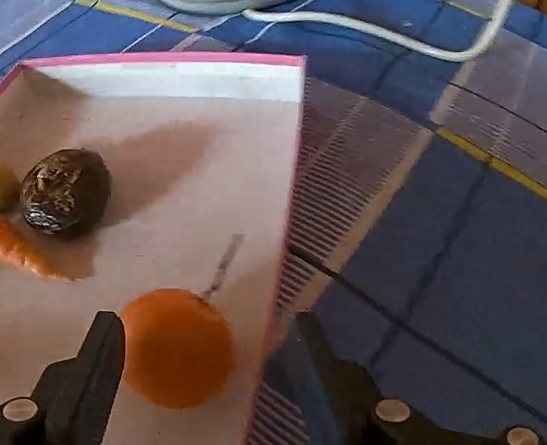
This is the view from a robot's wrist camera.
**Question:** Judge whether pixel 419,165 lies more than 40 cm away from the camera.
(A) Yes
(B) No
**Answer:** B

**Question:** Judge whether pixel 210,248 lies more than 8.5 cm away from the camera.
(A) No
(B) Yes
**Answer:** B

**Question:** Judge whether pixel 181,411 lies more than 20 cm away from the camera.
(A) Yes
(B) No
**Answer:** B

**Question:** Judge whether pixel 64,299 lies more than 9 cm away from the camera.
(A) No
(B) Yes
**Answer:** B

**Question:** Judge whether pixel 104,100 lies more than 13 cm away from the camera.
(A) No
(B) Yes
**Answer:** B

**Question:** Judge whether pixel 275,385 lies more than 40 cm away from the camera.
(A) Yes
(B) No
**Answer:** B

